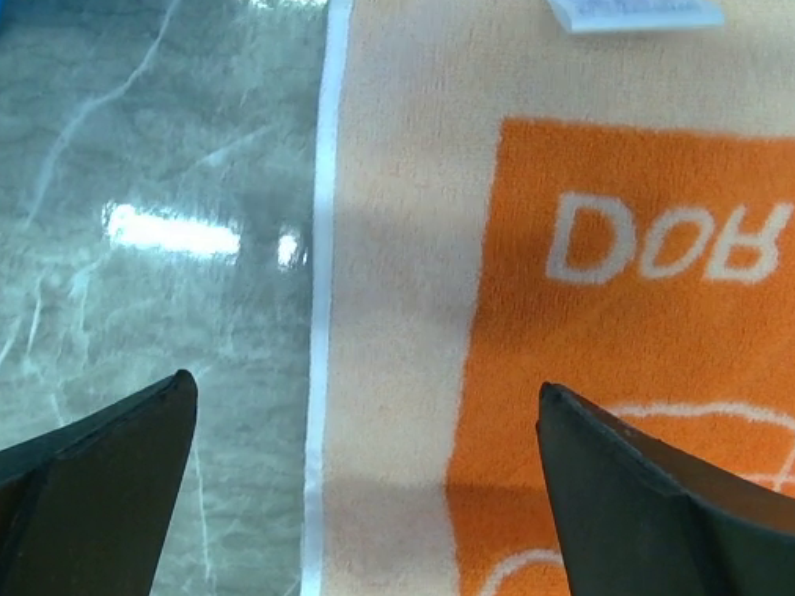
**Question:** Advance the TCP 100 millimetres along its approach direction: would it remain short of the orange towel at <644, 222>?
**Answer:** nope

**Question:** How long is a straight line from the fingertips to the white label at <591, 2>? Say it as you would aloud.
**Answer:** one hundred seven millimetres

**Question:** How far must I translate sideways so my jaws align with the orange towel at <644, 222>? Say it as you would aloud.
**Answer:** right eighty-three millimetres

